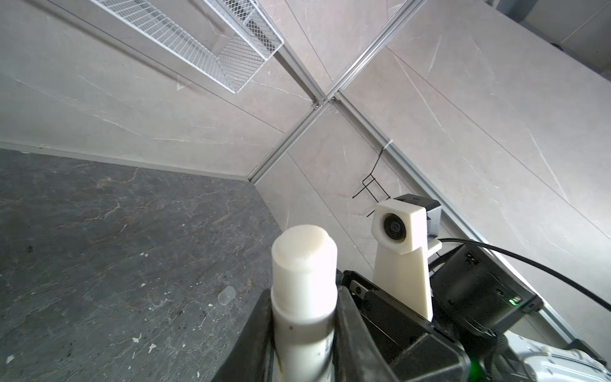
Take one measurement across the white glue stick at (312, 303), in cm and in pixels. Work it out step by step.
True size ≈ 2.3 cm
Endpoints: (271, 303), (336, 303)
Size in pixels = 336 - 271 = 65 px
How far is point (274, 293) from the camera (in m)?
0.073
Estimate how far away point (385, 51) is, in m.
0.750
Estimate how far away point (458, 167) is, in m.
0.635
